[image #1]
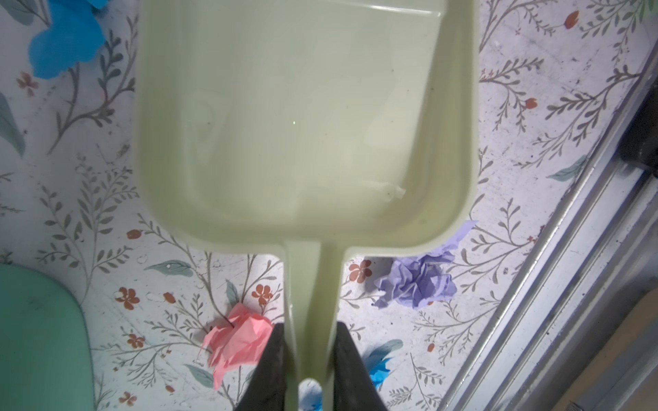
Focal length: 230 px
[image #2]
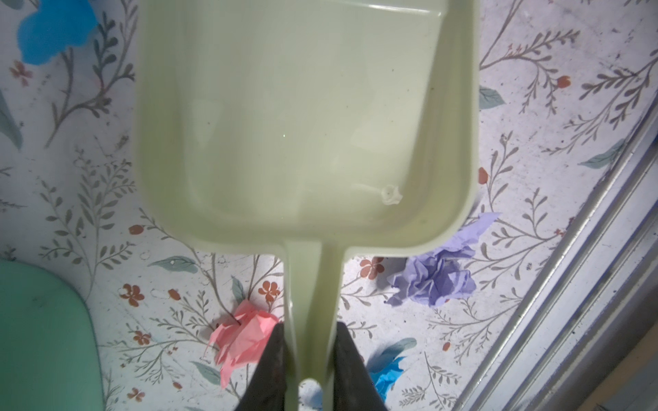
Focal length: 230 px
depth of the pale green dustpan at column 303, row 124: 10.1 centimeters
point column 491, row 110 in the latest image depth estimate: 13.3 centimeters
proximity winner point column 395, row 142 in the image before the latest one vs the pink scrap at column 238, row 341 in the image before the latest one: Point column 395, row 142 in the image before the latest one
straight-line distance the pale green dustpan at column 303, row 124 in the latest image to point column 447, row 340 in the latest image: 19.4 centimeters
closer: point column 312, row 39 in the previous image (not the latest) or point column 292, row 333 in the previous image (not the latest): Point column 292, row 333 in the previous image (not the latest)
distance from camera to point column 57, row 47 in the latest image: 10.2 centimeters
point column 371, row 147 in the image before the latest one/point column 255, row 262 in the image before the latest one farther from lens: Point column 255, row 262 in the image before the latest one
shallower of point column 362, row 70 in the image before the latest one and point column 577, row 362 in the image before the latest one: Point column 362, row 70 in the image before the latest one
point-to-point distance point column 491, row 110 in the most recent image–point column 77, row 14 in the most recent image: 21.6 centimeters
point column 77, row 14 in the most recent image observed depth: 10.5 centimeters
